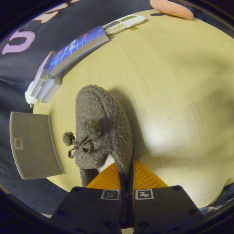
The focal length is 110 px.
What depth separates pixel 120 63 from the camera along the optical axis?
21.6 centimetres

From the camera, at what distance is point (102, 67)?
0.248 m

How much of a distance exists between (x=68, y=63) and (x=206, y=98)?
40.8 cm

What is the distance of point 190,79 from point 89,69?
0.261 m

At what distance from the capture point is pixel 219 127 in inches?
3.88

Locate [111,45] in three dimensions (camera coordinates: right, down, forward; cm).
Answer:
(-2.4, -24.5, 25.0)

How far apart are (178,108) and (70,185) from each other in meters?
0.416

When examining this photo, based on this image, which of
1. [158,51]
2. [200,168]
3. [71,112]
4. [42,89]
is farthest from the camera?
[42,89]

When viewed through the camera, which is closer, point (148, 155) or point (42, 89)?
point (148, 155)

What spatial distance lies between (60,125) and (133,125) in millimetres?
258

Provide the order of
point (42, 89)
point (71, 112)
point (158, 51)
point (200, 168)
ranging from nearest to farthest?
point (200, 168) → point (158, 51) → point (71, 112) → point (42, 89)

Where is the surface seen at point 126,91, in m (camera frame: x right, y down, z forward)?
(0.017, -0.056, 0.195)

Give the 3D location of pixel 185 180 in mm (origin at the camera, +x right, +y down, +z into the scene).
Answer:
(104, 114, 112)

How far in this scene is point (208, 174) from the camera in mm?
92

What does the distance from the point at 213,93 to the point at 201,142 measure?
0.088 m

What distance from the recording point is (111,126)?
0.435 ft

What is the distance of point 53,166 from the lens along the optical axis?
0.294 meters

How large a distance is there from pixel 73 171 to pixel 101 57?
39.3 cm

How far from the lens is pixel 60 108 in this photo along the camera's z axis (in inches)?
13.16

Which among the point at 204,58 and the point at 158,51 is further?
the point at 158,51

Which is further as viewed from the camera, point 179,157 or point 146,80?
point 146,80

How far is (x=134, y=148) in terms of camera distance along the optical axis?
0.560ft

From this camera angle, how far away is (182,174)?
11.8cm
